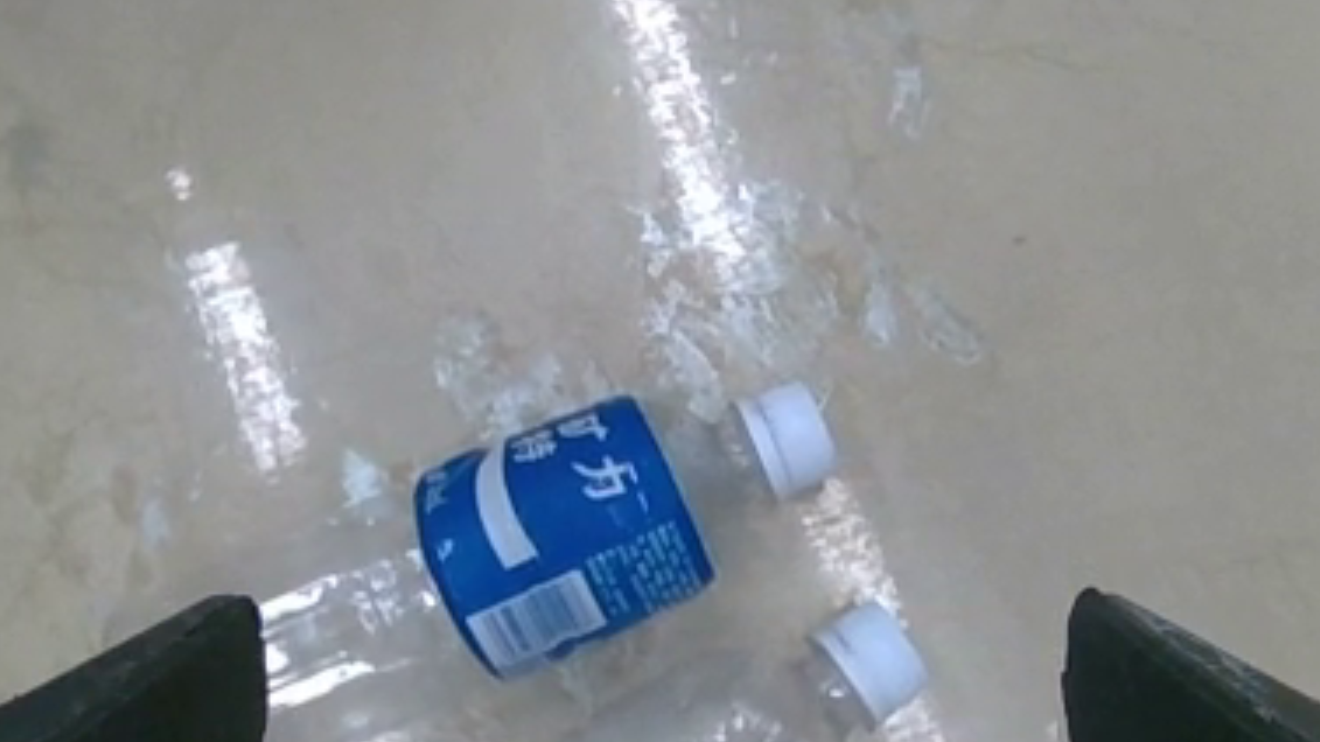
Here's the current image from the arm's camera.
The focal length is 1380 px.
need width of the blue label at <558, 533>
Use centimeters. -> 6.9 cm.
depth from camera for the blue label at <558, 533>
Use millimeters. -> 367 mm.
